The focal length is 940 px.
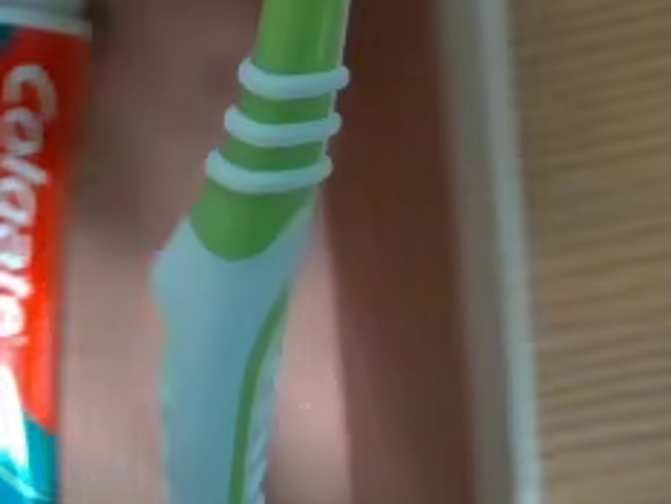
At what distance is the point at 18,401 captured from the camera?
0.169 meters

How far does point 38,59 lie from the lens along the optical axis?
16.8 cm

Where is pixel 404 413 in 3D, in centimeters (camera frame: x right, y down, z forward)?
(1.1, 2.7, 15.7)

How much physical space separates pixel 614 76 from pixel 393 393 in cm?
8.3

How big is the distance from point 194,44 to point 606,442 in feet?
0.392

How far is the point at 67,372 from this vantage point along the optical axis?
18.1cm

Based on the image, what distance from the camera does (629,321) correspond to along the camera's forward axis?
0.676 ft

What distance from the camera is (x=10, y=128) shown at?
16.6cm

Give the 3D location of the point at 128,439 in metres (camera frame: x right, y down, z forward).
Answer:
(-0.042, 0.038, 0.185)

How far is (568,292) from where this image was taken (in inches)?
7.99

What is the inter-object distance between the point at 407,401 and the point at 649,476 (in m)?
0.082

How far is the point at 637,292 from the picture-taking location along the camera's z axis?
0.206 meters

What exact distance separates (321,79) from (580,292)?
13.9 centimetres

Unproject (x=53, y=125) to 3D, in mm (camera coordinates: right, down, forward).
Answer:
(-53, -24, 170)

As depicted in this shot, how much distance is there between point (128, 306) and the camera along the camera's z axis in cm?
18.3

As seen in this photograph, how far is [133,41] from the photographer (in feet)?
0.591

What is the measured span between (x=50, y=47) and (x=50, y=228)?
0.033 meters
